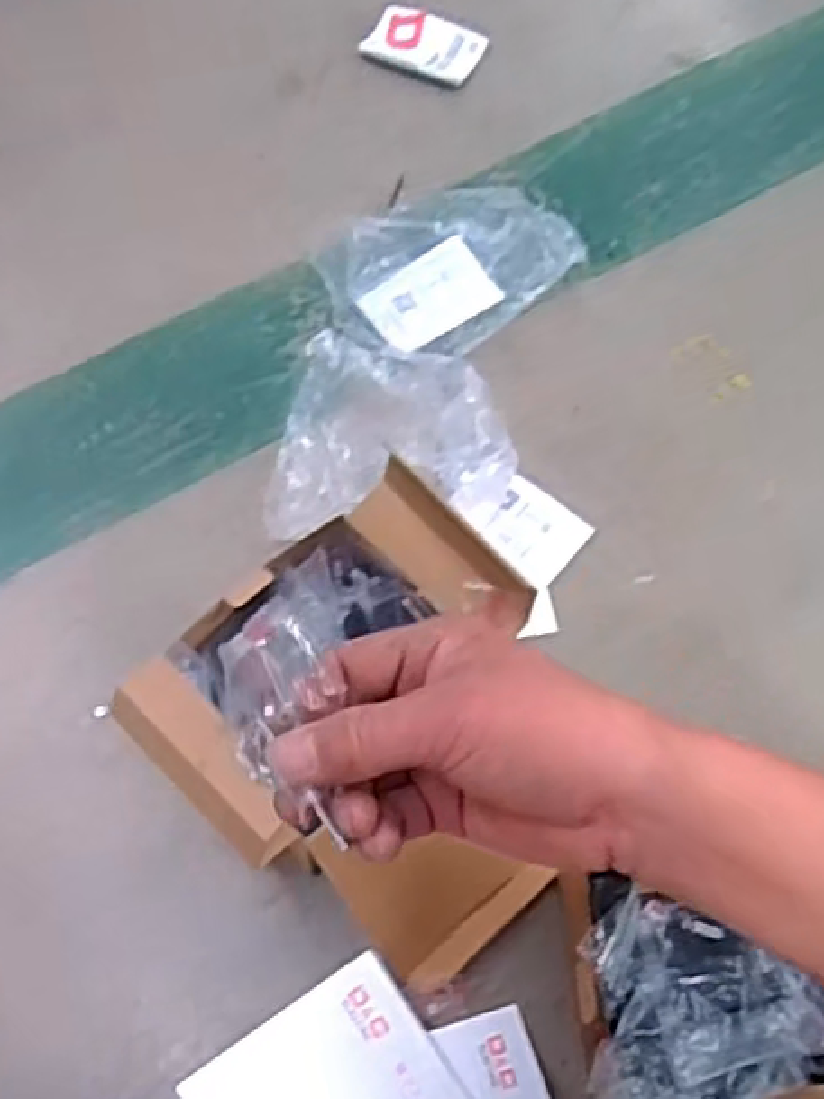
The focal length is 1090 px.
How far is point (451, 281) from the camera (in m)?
0.91
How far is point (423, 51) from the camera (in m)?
1.04
